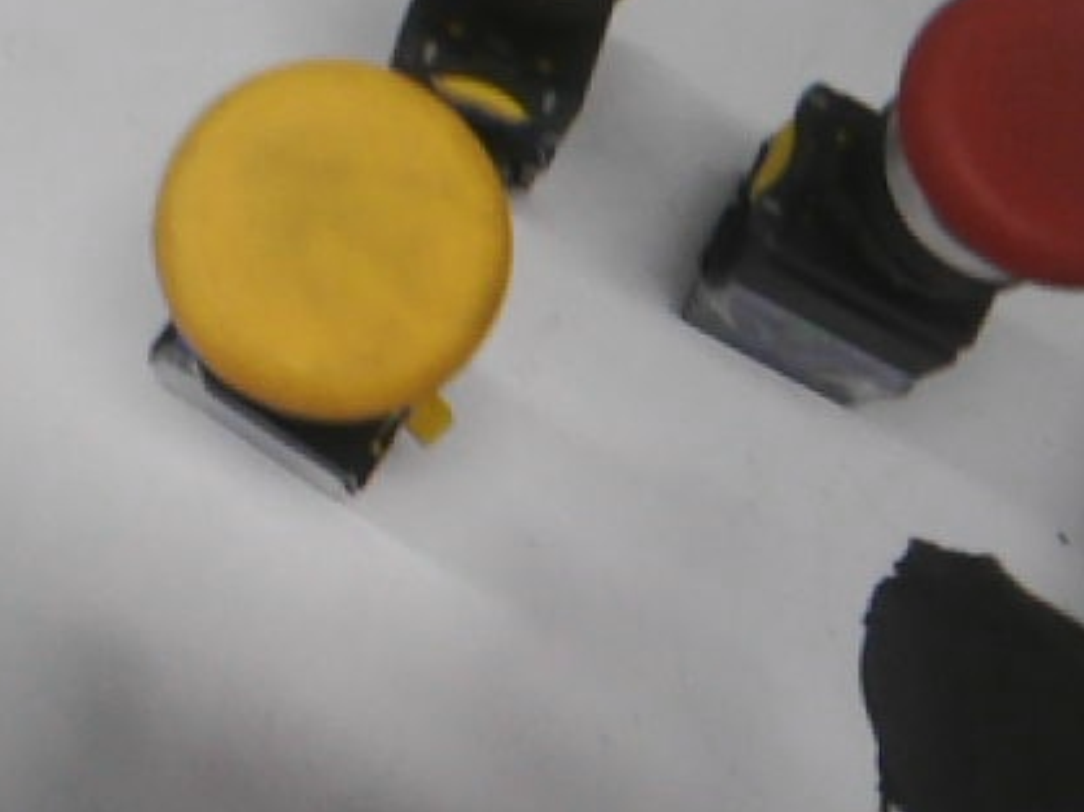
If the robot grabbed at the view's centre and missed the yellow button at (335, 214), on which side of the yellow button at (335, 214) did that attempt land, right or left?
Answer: Right.
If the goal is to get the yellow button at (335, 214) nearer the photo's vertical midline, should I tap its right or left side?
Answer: Left.
